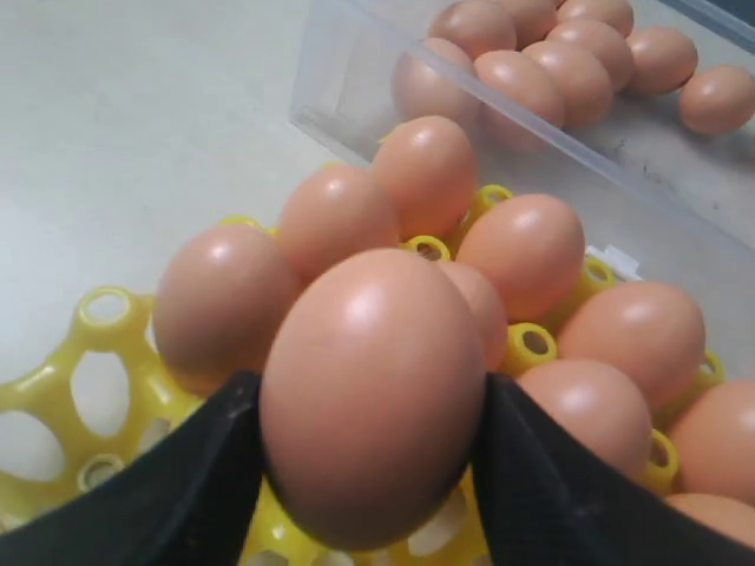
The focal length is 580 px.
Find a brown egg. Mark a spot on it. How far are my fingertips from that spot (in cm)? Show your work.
Where the fingertips would meet: at (373, 413), depth ≈ 12.0 cm
Brown egg: at (373, 389), depth ≈ 9.5 cm
Forward = object depth - fingertip depth = 9.5 - 12.0 = -2.5 cm
Right of the fingertips ≈ 0.0 cm
Down from the fingertips ≈ -1.1 cm
Distance = √(forward² + right² + down²) = √((-2.5)² + 0.0² + (-1.1)²) = 2.7 cm
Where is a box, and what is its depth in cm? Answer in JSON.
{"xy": [617, 171], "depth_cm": 23.2}
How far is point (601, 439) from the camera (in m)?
0.159
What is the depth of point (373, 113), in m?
0.284
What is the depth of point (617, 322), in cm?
19.4
